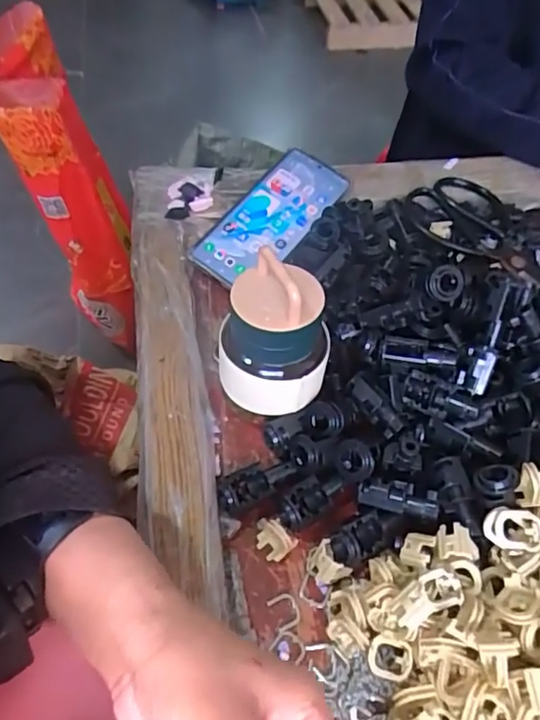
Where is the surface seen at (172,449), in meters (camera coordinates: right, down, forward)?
(-0.068, 0.062, 0.391)

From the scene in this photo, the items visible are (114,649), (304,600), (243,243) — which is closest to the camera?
(114,649)

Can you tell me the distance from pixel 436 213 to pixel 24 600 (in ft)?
1.570

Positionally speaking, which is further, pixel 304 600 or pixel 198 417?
pixel 198 417

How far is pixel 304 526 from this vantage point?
0.370 meters

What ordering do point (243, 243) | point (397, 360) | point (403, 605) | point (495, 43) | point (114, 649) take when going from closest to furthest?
point (114, 649)
point (403, 605)
point (397, 360)
point (243, 243)
point (495, 43)

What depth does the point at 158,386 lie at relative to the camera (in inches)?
16.59

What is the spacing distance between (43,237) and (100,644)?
5.450 feet

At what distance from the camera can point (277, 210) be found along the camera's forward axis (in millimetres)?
529

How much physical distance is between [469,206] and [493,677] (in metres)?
0.413

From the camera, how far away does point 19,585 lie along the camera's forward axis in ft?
0.854

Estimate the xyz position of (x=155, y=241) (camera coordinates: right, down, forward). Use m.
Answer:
(-0.107, -0.111, 0.516)

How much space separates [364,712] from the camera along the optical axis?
0.315 metres

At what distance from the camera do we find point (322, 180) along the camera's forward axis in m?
0.531

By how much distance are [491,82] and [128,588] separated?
2.037ft

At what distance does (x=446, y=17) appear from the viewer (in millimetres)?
580

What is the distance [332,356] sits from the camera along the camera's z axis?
0.459 meters

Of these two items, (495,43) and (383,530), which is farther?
(495,43)

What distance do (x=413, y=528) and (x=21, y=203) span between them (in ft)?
5.474

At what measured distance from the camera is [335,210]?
0.506m

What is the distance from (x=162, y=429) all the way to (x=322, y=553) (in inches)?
5.46

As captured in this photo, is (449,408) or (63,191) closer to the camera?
(449,408)

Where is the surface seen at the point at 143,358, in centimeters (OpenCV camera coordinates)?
(-10.0, -0.2, 44.2)
